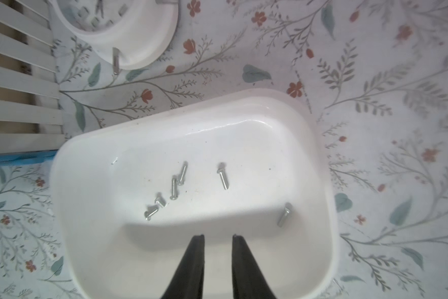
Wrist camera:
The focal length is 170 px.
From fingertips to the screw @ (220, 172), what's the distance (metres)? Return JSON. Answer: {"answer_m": 0.108}
